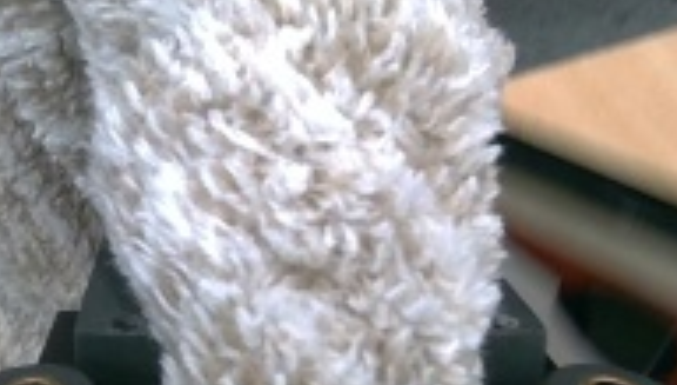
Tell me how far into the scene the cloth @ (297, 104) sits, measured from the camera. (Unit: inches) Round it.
3 inches.
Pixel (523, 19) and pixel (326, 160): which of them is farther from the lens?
Pixel (523, 19).
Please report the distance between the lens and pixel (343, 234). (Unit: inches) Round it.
3 inches.
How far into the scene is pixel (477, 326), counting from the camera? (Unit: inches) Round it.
3 inches.
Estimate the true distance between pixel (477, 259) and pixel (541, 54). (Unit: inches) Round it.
57 inches.
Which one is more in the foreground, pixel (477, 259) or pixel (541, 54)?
Pixel (477, 259).
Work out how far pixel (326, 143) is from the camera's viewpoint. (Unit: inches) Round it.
3 inches.
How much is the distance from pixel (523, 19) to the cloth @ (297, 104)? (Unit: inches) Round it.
60 inches.
